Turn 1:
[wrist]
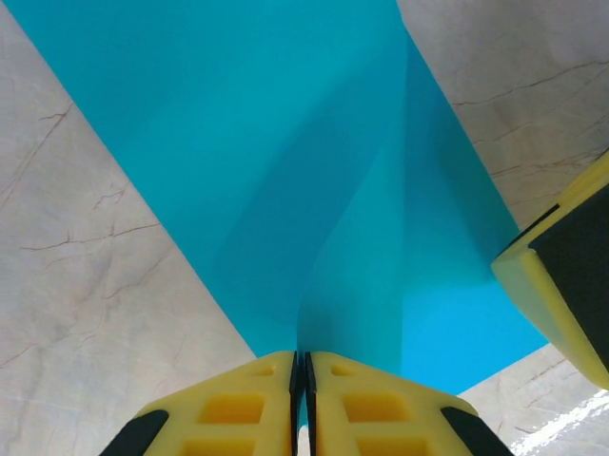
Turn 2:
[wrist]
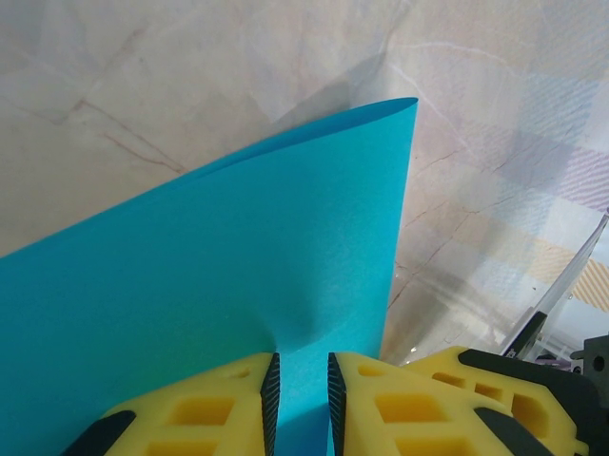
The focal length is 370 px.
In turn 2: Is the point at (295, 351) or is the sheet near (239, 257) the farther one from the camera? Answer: the point at (295, 351)
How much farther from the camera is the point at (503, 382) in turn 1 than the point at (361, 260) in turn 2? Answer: 32 millimetres
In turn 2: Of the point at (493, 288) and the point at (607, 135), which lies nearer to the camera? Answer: the point at (493, 288)
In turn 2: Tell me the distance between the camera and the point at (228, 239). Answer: 63 millimetres
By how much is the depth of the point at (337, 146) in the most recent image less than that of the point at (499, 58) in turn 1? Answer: 41 millimetres
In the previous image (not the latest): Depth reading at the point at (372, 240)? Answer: 117 millimetres
